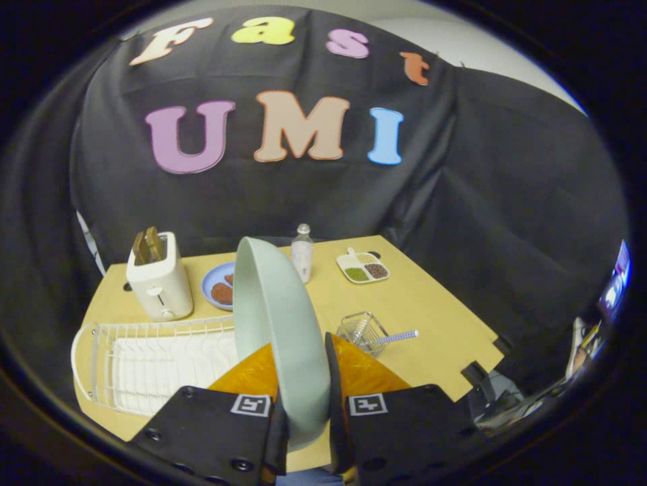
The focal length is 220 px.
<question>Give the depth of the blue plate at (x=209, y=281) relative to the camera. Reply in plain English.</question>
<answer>Measured from the camera, the blue plate at (x=209, y=281) is 566 mm away.</answer>
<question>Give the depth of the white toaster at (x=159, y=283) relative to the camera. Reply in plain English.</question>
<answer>Measured from the camera, the white toaster at (x=159, y=283) is 354 mm away.</answer>
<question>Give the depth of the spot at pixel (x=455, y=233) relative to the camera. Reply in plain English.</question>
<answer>Measured from the camera, the spot at pixel (x=455, y=233) is 1002 mm away.</answer>
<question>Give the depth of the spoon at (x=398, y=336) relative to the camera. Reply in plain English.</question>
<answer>Measured from the camera, the spoon at (x=398, y=336) is 327 mm away.</answer>
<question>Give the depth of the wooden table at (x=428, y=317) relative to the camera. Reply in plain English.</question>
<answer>Measured from the camera, the wooden table at (x=428, y=317) is 532 mm away.</answer>
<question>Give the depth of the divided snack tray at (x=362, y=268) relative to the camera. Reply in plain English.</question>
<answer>Measured from the camera, the divided snack tray at (x=362, y=268) is 721 mm away.</answer>
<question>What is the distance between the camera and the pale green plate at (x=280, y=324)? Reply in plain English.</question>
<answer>The scene depth at the pale green plate at (x=280, y=324) is 82 mm.</answer>
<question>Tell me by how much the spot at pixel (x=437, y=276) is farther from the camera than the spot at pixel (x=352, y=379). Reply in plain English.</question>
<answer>Subtracting the depth of the spot at pixel (x=352, y=379) from that of the spot at pixel (x=437, y=276) gives 1048 mm.</answer>
